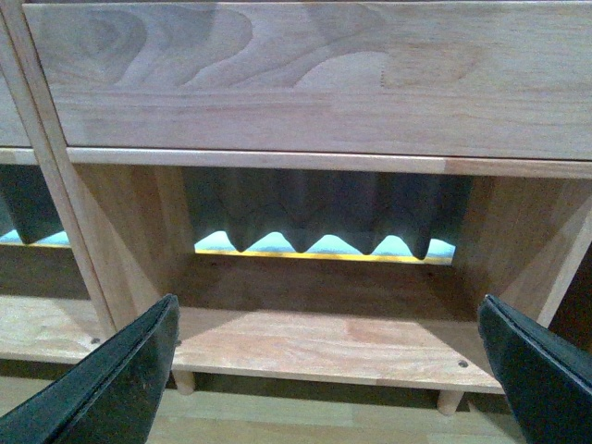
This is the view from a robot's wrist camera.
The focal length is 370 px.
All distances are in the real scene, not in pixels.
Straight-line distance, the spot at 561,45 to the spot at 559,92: 39 millimetres.
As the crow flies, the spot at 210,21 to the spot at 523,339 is 334 millimetres.
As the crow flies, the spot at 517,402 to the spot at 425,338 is 567 millimetres.
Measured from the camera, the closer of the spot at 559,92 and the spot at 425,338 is the spot at 559,92.
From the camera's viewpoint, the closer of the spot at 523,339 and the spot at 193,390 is the spot at 523,339.
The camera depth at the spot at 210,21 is 316 millimetres.
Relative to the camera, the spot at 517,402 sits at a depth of 86 millimetres.
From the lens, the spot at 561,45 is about 307 millimetres away.
